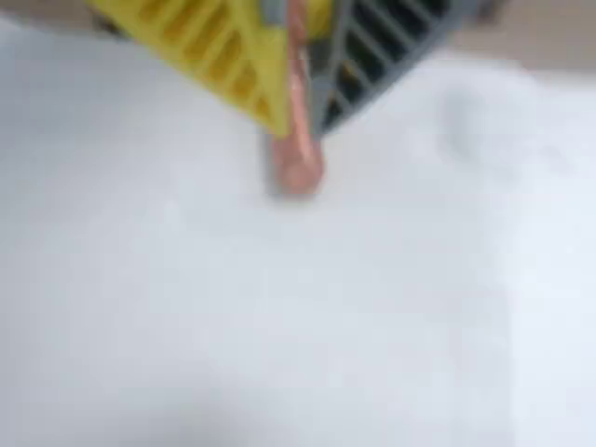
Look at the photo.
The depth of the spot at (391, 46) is 7.7cm.
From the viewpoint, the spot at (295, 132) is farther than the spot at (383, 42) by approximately 6.2cm.
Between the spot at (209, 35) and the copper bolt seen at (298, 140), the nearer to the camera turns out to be the spot at (209, 35).
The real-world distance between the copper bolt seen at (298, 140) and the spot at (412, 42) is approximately 7.0cm.
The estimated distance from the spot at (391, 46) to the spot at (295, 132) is 6.4cm.
